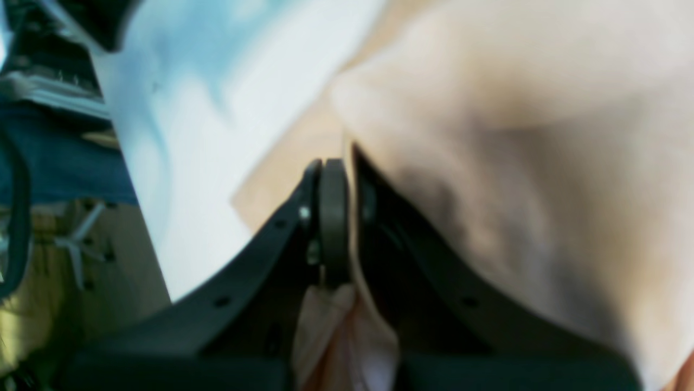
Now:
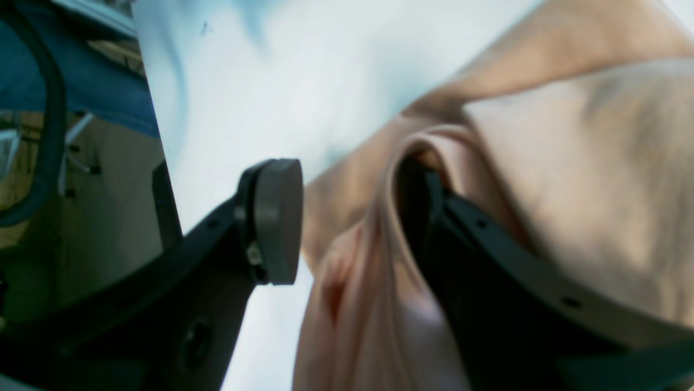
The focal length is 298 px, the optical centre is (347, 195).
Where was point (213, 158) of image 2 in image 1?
[174, 189]
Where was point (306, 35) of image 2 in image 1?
[228, 69]
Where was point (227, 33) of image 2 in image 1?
[172, 86]
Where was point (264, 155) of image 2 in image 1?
[210, 173]
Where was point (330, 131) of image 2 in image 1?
[255, 137]
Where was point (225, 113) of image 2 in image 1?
[179, 149]
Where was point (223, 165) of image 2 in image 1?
[182, 192]
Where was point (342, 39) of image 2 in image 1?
[252, 64]
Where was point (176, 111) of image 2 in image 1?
[143, 160]
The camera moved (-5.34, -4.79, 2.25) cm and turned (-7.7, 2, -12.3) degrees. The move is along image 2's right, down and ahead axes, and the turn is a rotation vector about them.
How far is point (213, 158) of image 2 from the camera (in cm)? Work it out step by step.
Same point in image 1: (174, 189)
Lens distortion: small
With the camera's turn undone = (174, 189) rotated by (7.7, -2, 12.3) degrees = (166, 109)
Parallax in y = 109 − 158 = -49 px
Pixels from centre = 109 − 195 = -86 px
Depth = (focal length × move down − pixels from centre × move ahead) ÷ parallax = (298 × (-4.79) − (-86) × 2.25) ÷ (-49) = (-1427.42 − (-193.5)) ÷ (-49) = -1233.92 ÷ (-49) = 25.2 cm
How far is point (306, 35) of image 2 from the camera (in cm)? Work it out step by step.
Same point in image 1: (228, 69)
Lens distortion: small
With the camera's turn undone = (228, 69) rotated by (7.7, -2, 12.3) degrees = (243, -10)
Parallax in x = 243 − 306 = -63 px
Pixels from centre = 243 − 347 = -104 px
Depth = (focal length × move right − pixels from centre × move ahead) ÷ parallax = (298 × (-5.34) − (-104) × 2.25) ÷ (-63) = (-1591.32 − (-234)) ÷ (-63) = -1357.32 ÷ (-63) = 21.5 cm
